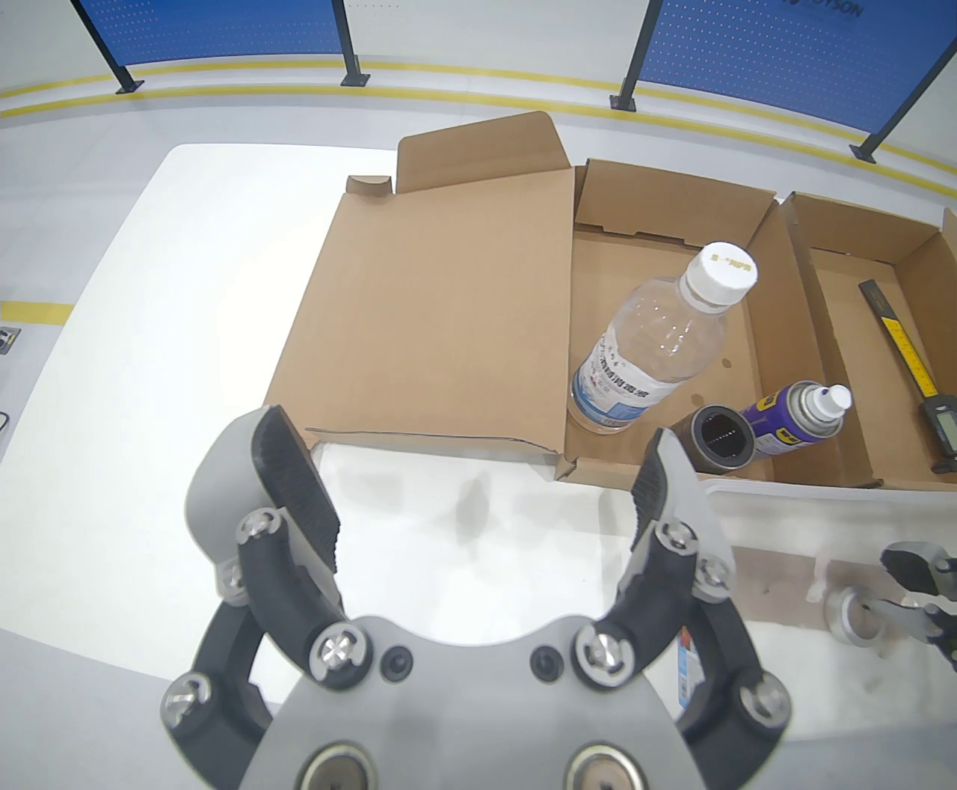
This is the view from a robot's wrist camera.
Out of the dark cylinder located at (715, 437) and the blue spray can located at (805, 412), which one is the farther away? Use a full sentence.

Of the dark cylinder located at (715, 437) and the blue spray can located at (805, 412), the more remote from the camera is the dark cylinder.

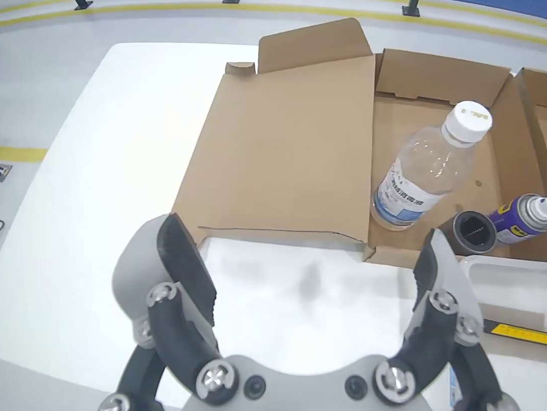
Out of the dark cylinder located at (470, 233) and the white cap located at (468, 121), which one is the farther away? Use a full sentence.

Of the dark cylinder located at (470, 233) and the white cap located at (468, 121), the more remote from the camera is the dark cylinder.

